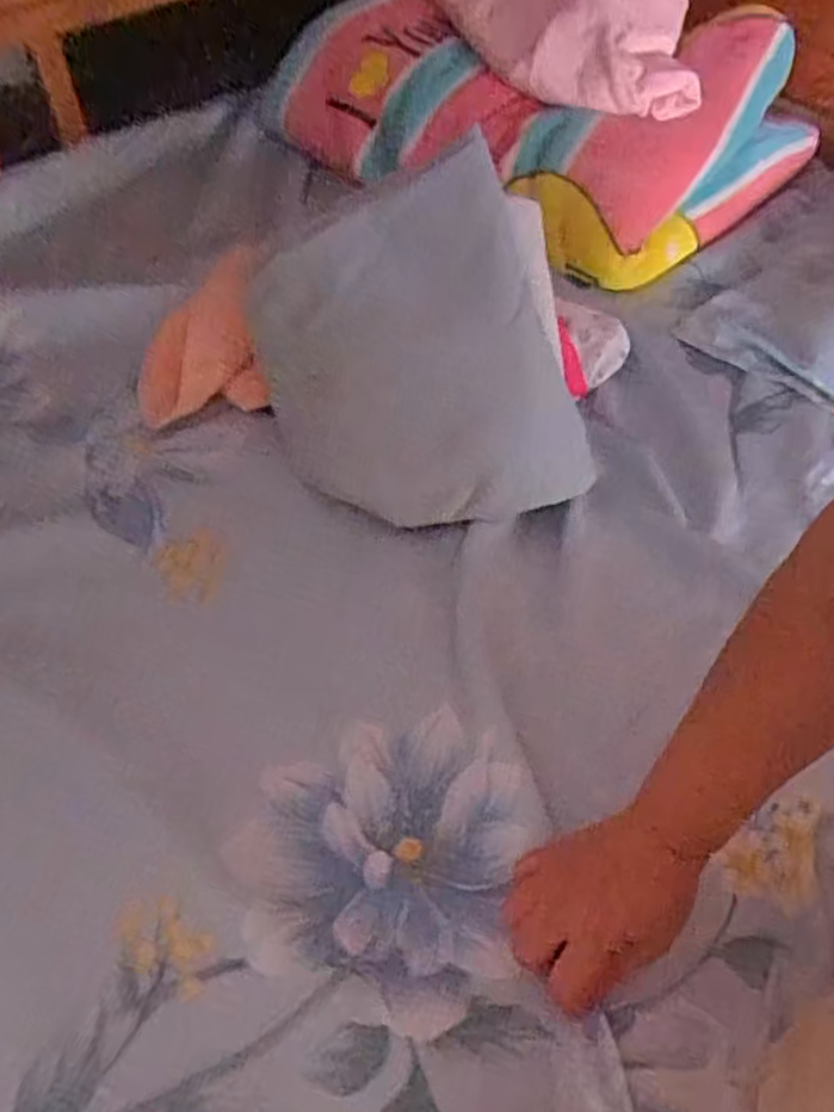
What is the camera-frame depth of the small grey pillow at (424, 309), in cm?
68.8
